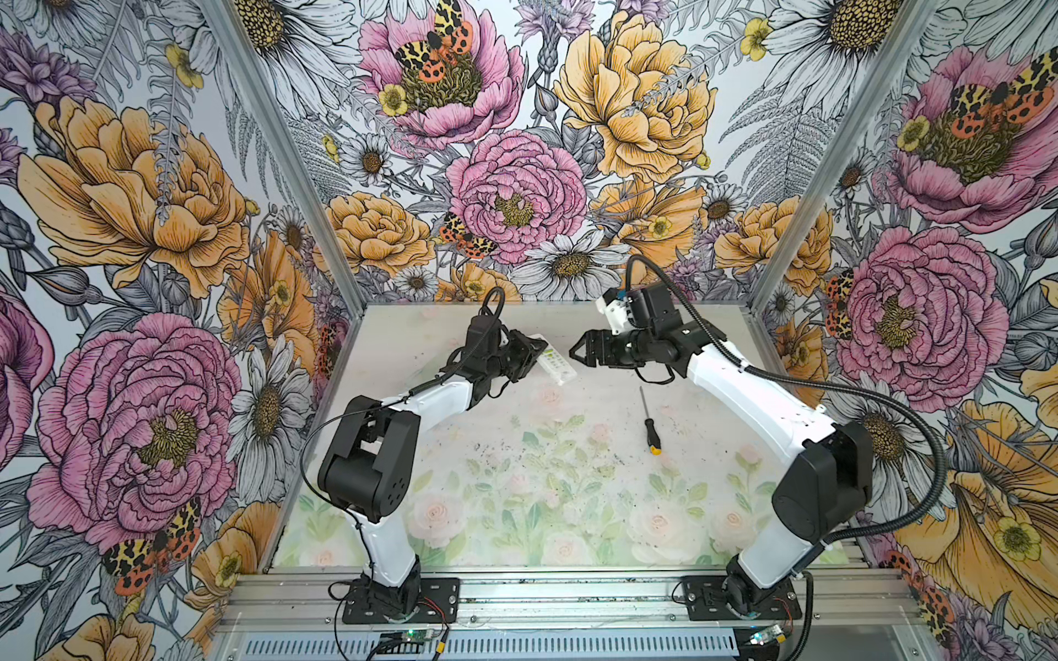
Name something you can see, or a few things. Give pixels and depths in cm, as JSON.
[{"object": "black yellow screwdriver", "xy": [654, 443], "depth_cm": 94.0}, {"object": "aluminium front rail", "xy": [485, 602], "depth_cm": 76.7}]
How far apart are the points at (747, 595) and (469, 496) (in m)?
0.531
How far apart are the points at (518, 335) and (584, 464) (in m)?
0.328
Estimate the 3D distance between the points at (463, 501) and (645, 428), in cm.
44.1
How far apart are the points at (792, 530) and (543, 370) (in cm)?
51.5
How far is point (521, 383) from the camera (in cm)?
88.4
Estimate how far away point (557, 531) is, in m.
0.835
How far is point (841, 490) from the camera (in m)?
0.485
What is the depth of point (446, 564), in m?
0.796
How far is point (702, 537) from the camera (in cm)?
82.7
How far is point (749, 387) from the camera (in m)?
0.527
